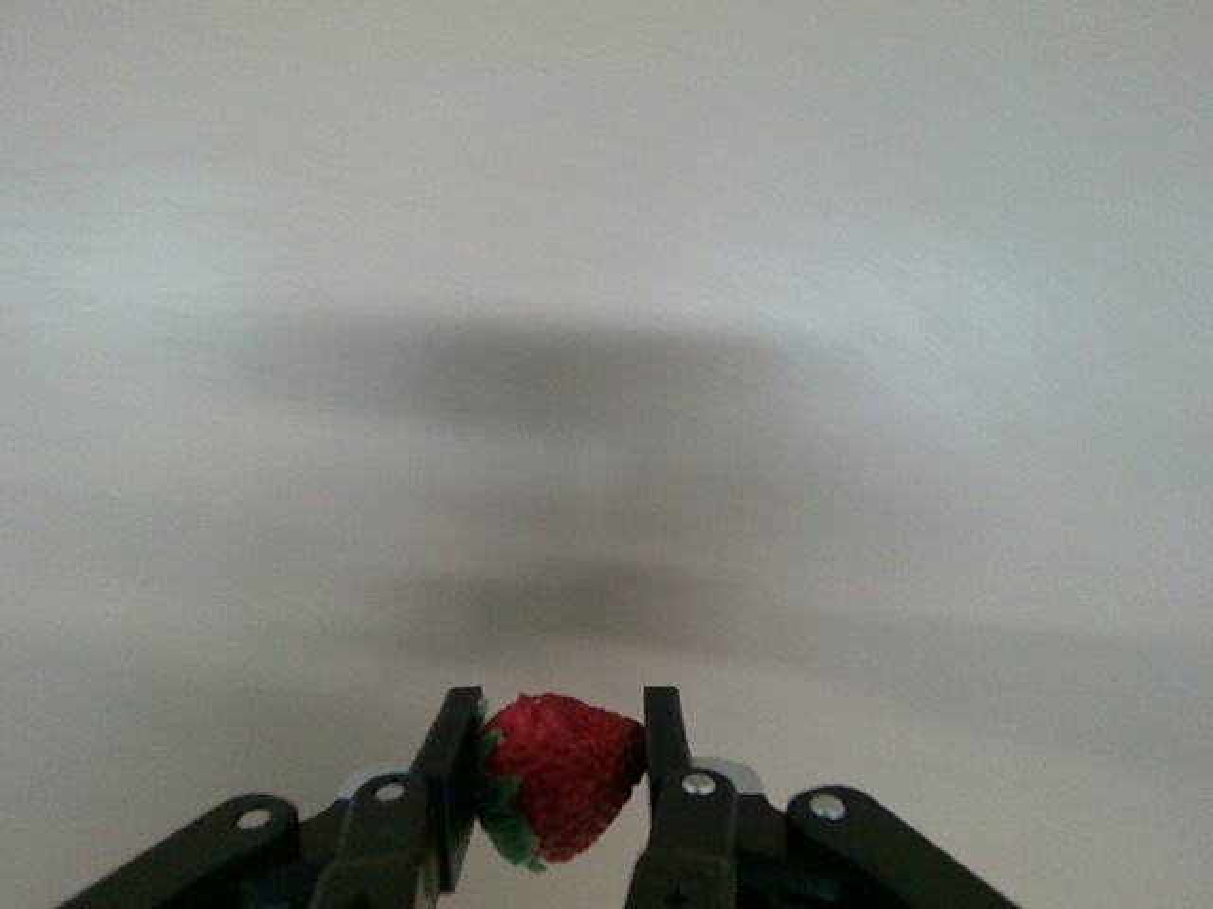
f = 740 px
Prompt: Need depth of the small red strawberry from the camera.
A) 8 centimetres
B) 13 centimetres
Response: B

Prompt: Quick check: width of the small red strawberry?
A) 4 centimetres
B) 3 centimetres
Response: B

